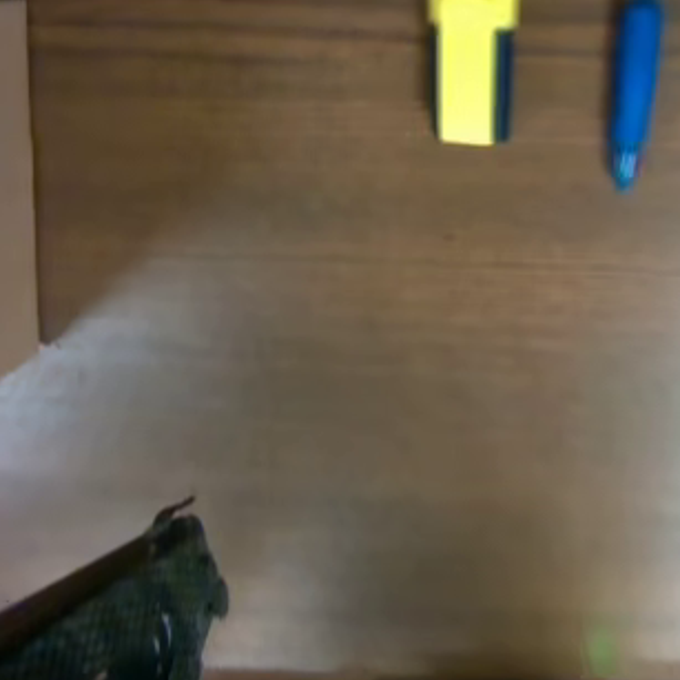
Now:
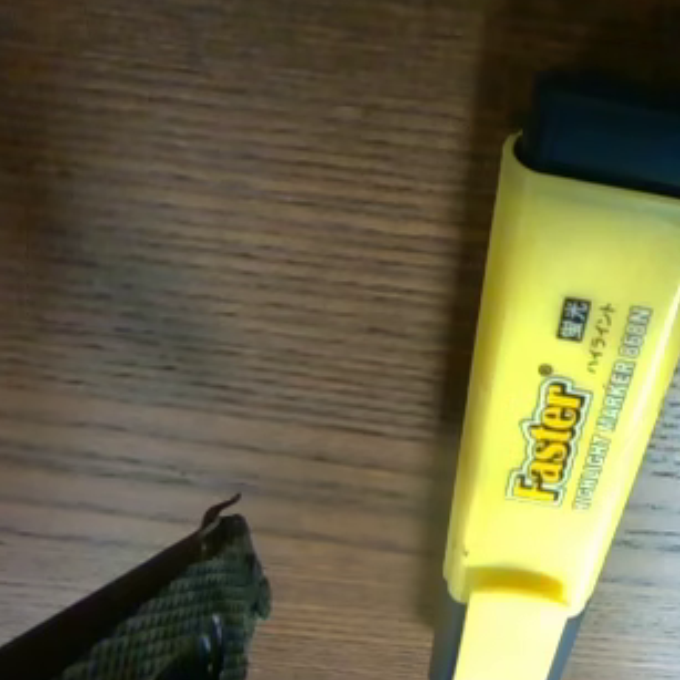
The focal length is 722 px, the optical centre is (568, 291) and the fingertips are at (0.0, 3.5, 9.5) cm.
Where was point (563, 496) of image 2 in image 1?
out of view
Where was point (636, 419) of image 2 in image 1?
out of view
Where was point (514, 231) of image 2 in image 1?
out of view
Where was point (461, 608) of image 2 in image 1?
[439, 24]
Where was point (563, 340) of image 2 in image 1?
out of view
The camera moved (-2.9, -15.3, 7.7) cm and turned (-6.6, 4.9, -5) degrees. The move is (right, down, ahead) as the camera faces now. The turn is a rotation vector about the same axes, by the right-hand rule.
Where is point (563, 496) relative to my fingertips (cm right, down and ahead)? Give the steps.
Same point in image 1: out of view, so can't triangulate
Estimated depth ~ 10.0 cm
Right of the camera = (x - centre x) * depth / focal length = (563 - 568) * 10.0 / 722 = -0.1 cm
Down from the camera = (y - centre y) * depth / focal length = (496 - 291) * 10.0 / 722 = 2.8 cm
From the fingertips = (right, down, depth) - fingertips = (-0.1, 2.8, 10.0) - (0.0, 3.5, 9.5) = (-0.1, -0.7, 0.5) cm
Between the fingers? maybe
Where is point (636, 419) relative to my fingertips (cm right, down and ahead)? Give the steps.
Same point in image 1: out of view, so can't triangulate
Estimated depth ~ 9.2 cm
Right of the camera = (x - centre x) * depth / focal length = (636 - 568) * 9.2 / 722 = 0.9 cm
Down from the camera = (y - centre y) * depth / focal length = (419 - 291) * 9.2 / 722 = 1.6 cm
From the fingertips = (right, down, depth) - fingertips = (0.9, 1.6, 9.2) - (0.0, 3.5, 9.5) = (0.9, -1.9, -0.3) cm
Between the fingers? maybe
